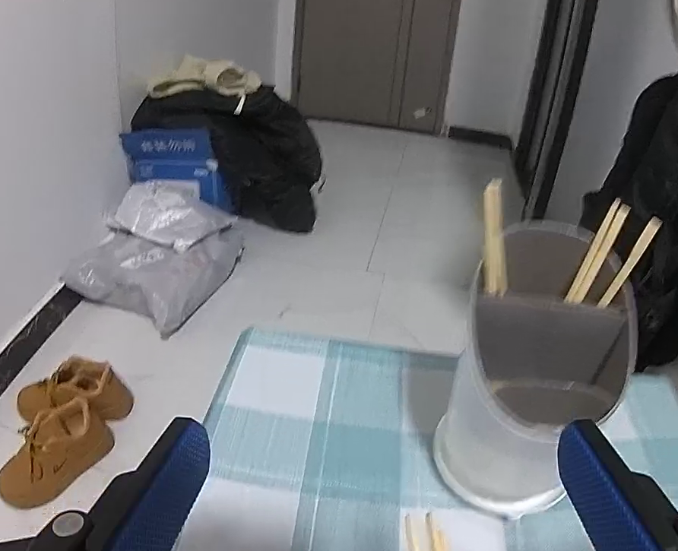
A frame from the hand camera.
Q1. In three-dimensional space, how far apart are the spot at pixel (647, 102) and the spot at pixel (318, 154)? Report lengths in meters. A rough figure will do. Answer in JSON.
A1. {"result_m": 1.01}

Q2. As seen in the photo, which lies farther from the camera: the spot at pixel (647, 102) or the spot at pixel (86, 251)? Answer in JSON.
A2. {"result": "spot at pixel (86, 251)"}

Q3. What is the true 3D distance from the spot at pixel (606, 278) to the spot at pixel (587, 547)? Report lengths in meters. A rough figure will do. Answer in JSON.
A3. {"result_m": 0.20}

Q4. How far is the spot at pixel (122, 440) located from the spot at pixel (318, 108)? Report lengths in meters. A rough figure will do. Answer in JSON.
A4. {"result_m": 2.18}

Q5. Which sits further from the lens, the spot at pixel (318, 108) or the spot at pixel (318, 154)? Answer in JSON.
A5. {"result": "spot at pixel (318, 108)"}

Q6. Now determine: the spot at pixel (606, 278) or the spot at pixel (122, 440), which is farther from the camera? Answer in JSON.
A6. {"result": "spot at pixel (122, 440)"}

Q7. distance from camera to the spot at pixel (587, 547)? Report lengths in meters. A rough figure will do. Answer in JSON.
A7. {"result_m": 0.26}

